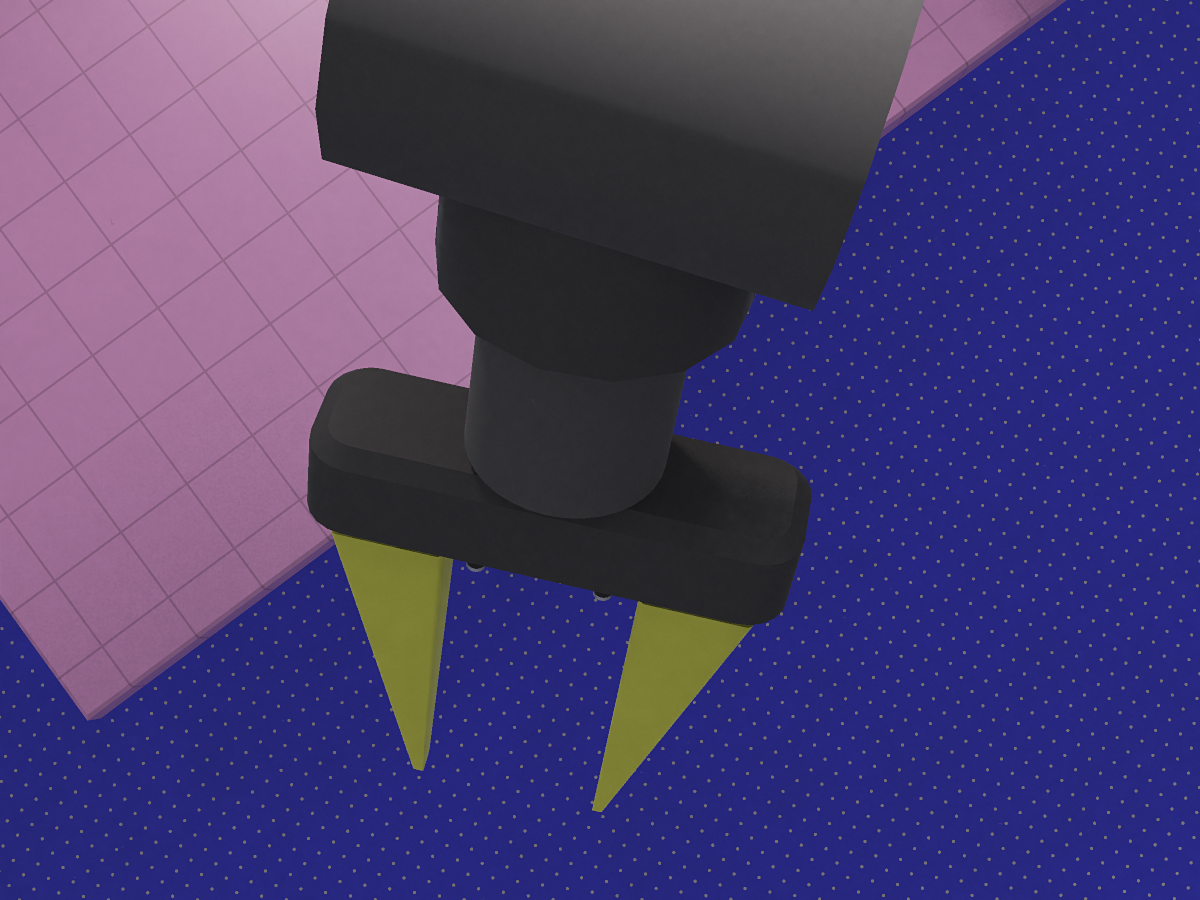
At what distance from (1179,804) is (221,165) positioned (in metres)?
1.007

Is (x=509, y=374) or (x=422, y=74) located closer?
(x=422, y=74)

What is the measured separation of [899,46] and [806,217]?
0.121 feet

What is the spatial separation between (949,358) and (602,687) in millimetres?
396

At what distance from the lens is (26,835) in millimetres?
1606

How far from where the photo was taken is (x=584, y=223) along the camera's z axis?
400 mm

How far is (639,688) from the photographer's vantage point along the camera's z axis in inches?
21.68

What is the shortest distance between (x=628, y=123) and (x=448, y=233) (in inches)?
2.97

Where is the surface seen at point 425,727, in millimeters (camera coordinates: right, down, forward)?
(-52, 82, 586)

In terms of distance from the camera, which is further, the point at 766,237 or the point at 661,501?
the point at 661,501

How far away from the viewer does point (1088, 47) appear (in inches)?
65.77

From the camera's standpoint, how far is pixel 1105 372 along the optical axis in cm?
164.5

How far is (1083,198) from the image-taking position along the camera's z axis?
1.658m

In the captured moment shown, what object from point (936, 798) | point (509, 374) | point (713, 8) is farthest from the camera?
point (936, 798)

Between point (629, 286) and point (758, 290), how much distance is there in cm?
2.9

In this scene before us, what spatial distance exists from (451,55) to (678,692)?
0.232 meters

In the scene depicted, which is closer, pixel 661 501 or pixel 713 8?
pixel 713 8

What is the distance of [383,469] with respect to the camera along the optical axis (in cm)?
49.5

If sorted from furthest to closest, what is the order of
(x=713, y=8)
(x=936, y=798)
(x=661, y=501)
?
(x=936, y=798) → (x=661, y=501) → (x=713, y=8)

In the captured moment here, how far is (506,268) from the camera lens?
1.386 feet

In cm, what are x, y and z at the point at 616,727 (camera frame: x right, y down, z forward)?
(0.5, 7.9, 56.7)

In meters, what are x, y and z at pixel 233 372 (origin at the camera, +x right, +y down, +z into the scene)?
(-0.181, -0.038, 0.976)

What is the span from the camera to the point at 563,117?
0.375 metres
